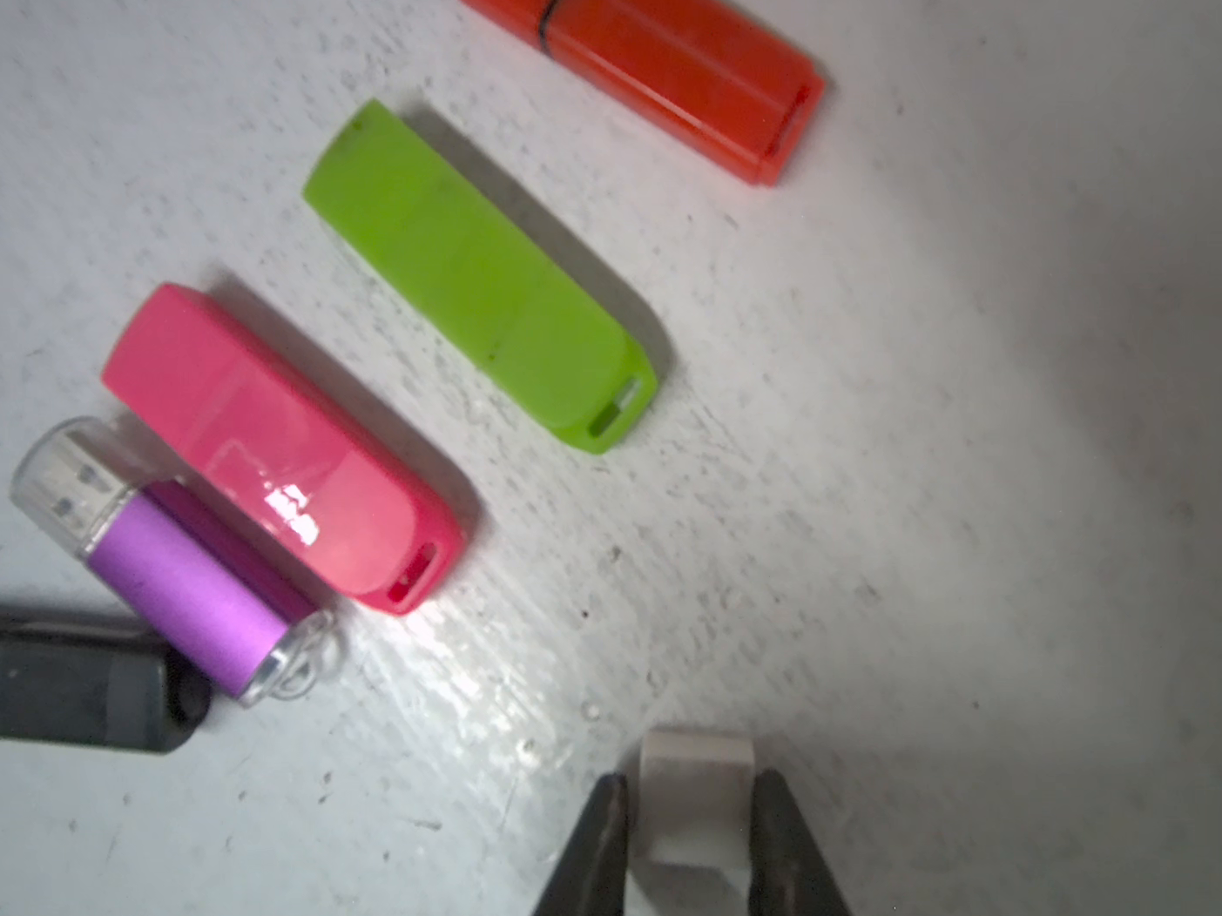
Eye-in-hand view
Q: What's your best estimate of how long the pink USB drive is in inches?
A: 2.3 inches
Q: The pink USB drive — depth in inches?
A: 3.4 inches
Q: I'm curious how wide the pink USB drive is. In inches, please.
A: 0.8 inches
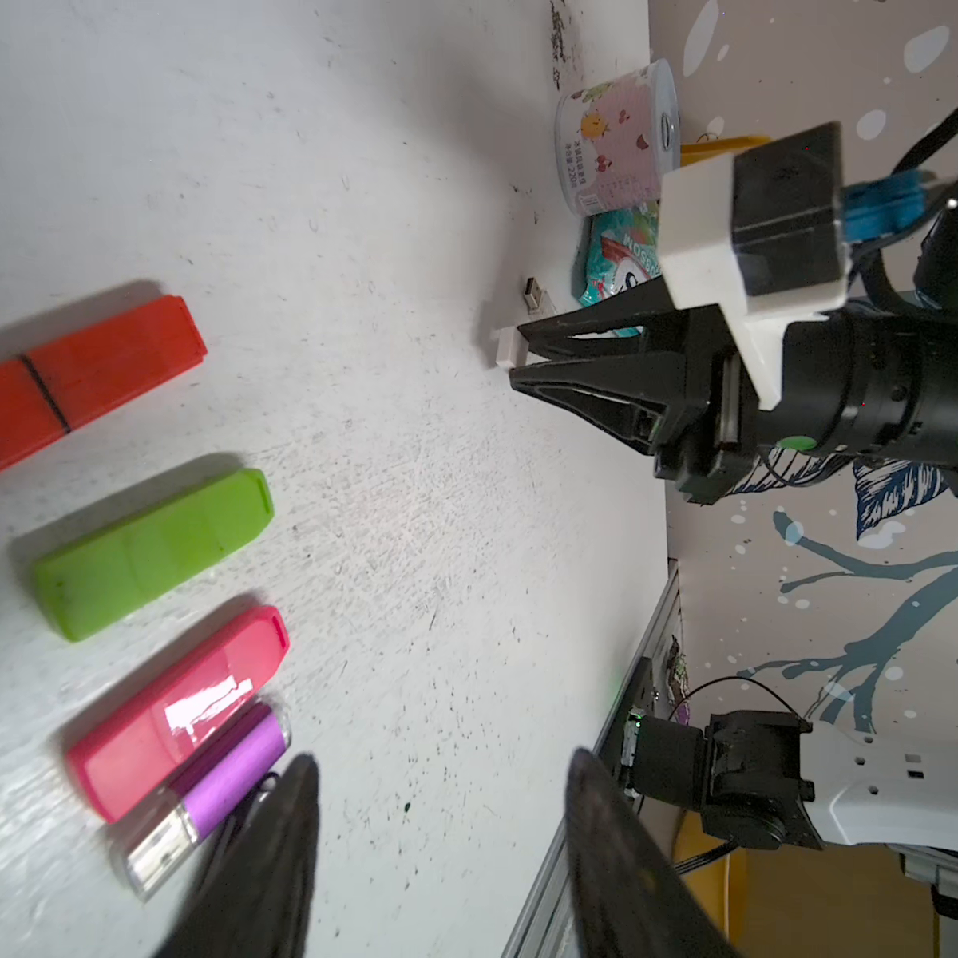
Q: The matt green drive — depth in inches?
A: 4.6 inches
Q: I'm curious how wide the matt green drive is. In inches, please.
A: 0.7 inches
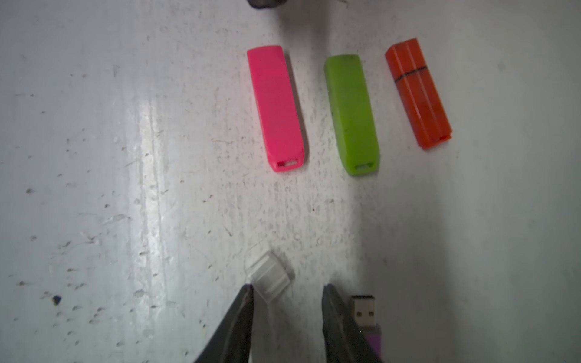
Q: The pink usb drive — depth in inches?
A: 3.9 inches
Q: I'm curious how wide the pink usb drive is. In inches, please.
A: 0.7 inches
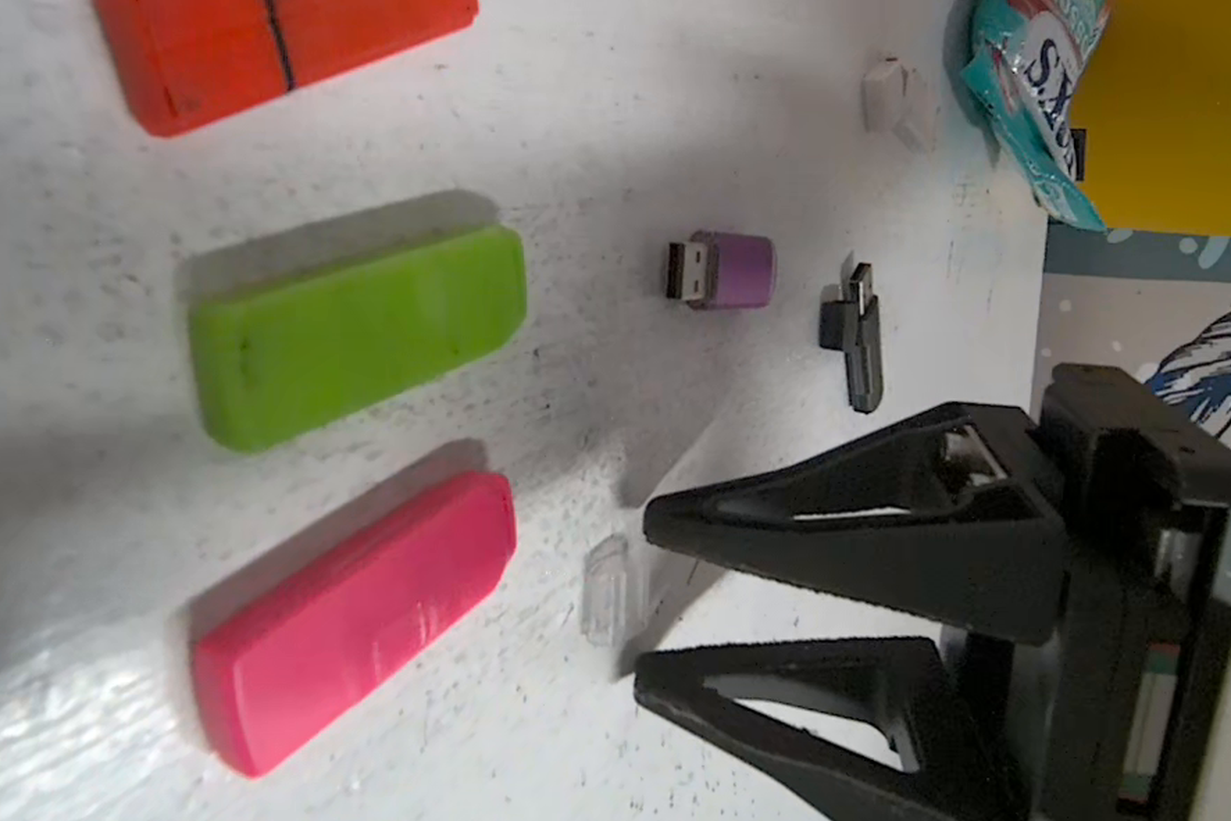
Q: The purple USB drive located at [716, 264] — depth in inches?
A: 8.4 inches
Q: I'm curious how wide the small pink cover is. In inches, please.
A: 0.8 inches
